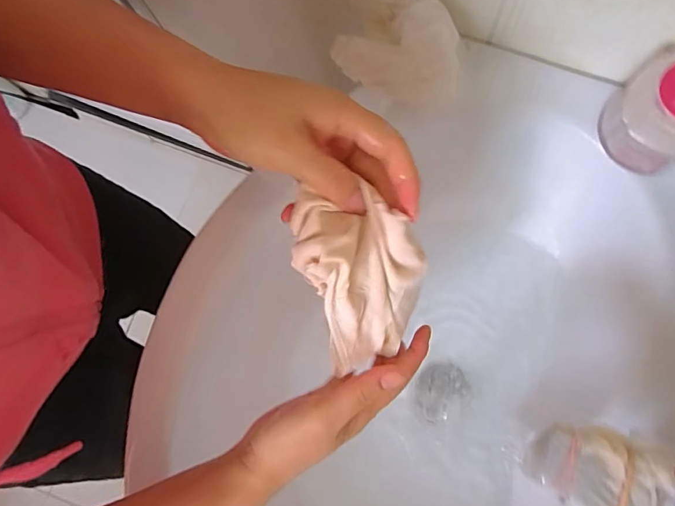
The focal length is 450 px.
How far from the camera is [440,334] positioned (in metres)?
0.502

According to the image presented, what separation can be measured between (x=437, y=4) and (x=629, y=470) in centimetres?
34.4

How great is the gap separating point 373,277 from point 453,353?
275 mm

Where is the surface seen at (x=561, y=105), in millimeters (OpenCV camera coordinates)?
(204, -134, 386)

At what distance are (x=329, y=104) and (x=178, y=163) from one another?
43.70 inches

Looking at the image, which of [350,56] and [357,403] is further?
[350,56]

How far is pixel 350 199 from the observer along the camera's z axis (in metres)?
0.257

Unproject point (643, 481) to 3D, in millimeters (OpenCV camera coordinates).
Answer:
(174, 130, 246)

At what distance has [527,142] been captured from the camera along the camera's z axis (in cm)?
42.0

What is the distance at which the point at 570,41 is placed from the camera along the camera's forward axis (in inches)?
13.75

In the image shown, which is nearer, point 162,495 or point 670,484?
point 670,484

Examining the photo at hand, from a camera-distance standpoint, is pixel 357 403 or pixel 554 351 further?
pixel 554 351

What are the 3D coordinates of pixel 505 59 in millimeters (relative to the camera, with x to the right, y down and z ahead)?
(155, -177, 393)

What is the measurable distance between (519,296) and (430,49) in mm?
280

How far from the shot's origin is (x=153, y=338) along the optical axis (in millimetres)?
412

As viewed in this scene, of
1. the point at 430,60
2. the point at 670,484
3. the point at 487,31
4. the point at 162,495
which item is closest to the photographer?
the point at 670,484

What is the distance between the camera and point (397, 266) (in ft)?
0.875

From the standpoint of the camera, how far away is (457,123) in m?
0.439

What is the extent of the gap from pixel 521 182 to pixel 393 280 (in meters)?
0.251

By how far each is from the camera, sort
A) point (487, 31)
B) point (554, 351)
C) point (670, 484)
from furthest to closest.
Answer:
point (554, 351) → point (487, 31) → point (670, 484)

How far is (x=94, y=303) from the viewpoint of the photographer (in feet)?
1.153

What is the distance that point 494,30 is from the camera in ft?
1.228

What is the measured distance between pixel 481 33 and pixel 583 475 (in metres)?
0.349
